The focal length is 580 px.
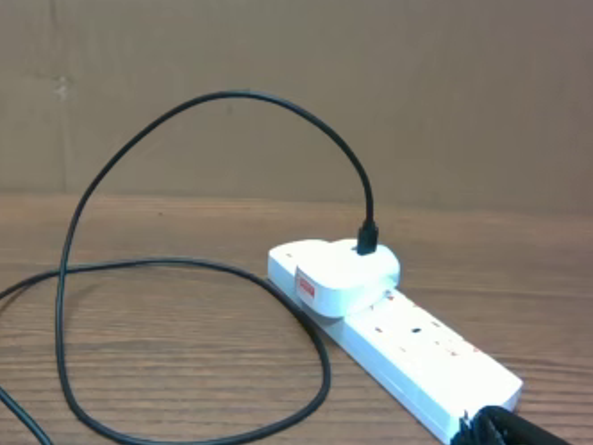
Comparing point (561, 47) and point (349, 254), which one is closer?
point (349, 254)

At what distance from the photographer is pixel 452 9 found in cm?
58.2

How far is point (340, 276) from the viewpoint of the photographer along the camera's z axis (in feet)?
1.321

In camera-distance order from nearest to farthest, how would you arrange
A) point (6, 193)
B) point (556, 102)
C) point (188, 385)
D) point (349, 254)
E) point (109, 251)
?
1. point (188, 385)
2. point (349, 254)
3. point (109, 251)
4. point (6, 193)
5. point (556, 102)

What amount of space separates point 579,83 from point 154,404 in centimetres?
51.8

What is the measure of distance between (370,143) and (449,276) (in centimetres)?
17.2

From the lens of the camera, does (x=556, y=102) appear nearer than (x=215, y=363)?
No

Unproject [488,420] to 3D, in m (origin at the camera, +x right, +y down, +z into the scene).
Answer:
(0.030, 0.031, 0.098)

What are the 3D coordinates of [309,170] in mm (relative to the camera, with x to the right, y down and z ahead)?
(11, -55, 635)

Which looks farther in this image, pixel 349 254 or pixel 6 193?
pixel 6 193

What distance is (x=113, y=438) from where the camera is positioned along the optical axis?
31.3cm

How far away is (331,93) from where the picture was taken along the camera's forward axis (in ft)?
1.977

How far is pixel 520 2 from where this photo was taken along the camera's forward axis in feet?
1.921

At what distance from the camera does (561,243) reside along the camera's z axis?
60.7 centimetres

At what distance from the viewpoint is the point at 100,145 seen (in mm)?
597

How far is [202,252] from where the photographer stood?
51.7 cm

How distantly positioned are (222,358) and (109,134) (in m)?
0.311

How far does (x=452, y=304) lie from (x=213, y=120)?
29.2 centimetres

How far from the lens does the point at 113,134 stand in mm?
594

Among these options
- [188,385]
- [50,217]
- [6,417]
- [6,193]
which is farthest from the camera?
[6,193]

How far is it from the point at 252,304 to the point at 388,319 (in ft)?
0.344

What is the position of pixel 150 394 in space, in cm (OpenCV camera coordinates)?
(-9.1, 10.7, 35.1)

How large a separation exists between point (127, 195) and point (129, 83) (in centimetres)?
12.2
